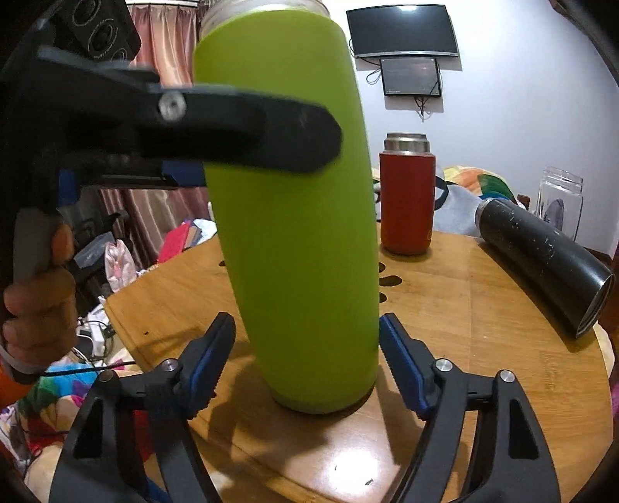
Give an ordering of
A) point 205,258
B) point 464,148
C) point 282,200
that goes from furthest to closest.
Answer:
point 464,148 → point 205,258 → point 282,200

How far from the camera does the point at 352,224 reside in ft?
0.24

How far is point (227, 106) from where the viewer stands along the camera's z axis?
0.123ft

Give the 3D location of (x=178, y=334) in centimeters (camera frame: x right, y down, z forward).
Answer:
(-10.2, 6.3, 16.9)

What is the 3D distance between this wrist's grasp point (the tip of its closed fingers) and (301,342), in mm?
48

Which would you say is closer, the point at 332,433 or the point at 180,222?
the point at 332,433

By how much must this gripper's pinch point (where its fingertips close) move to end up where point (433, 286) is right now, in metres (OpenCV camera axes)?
(0.114, -0.011, 0.061)

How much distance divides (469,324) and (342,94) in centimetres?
17.0

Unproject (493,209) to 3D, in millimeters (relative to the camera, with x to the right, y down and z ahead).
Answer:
(224, -56, 212)

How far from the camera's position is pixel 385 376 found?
0.396 feet

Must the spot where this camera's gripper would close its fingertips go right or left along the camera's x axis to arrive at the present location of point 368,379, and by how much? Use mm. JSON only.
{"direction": "right", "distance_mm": 31}

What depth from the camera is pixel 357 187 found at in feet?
0.23

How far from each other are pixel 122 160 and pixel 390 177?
222mm

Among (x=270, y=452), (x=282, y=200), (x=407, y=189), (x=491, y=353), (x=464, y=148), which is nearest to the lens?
(x=282, y=200)

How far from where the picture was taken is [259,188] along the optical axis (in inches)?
2.45

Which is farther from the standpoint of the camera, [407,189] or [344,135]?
[407,189]

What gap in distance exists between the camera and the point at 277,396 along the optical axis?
0.345 feet

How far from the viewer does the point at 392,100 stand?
1333 millimetres

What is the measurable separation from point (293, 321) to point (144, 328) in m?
0.18

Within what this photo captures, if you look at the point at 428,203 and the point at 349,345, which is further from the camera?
the point at 428,203

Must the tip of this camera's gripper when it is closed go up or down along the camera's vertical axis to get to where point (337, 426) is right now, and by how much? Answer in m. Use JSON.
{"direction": "down", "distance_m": 0.048}

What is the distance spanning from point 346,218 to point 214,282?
20.1cm

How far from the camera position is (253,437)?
0.09m

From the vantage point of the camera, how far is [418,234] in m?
0.23

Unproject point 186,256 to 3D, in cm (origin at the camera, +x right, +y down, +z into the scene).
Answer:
(-16.5, 0.0, 30.9)

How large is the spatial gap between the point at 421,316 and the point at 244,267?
0.14 meters

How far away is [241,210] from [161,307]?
19.6 cm
